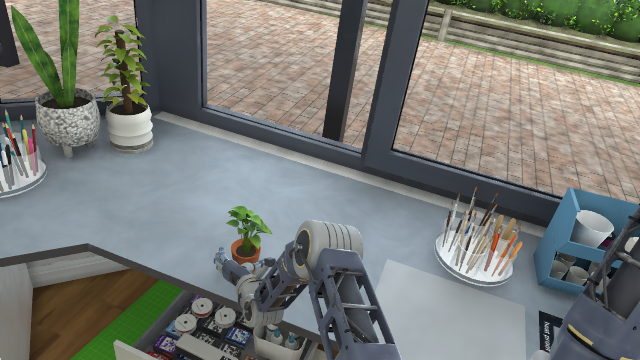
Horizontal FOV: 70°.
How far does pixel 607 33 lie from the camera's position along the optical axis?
6407 mm

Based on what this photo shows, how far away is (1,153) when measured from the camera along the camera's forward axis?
130.5 centimetres

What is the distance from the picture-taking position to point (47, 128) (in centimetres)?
149.0

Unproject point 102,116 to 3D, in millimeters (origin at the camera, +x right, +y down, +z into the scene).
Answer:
(-880, -257, 1853)

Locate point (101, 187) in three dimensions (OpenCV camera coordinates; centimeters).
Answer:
(-70.4, 2.4, 147.5)

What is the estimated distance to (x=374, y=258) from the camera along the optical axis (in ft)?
4.476

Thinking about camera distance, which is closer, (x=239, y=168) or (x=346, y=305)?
(x=346, y=305)

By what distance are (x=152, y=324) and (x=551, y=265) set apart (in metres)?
1.426

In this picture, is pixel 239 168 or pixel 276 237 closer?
pixel 276 237

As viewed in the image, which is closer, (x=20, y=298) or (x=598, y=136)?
(x=20, y=298)

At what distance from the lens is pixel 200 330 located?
1866 millimetres

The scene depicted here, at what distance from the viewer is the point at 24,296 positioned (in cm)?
183.4

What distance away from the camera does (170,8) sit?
5.551 feet

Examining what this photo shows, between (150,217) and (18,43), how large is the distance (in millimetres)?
4415

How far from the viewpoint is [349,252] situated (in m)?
0.743

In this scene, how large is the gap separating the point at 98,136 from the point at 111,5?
5296mm

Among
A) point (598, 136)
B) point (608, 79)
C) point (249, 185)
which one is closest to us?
point (249, 185)

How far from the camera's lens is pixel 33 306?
194.8 centimetres

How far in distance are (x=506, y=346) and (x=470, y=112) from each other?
12.656ft

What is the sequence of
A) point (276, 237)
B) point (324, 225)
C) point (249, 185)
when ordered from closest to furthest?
point (324, 225) < point (276, 237) < point (249, 185)

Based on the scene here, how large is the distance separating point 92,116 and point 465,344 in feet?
4.431

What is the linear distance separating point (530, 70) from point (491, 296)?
568.3 centimetres

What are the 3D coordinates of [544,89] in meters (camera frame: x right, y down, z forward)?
(2.736, -1.103, 5.581)
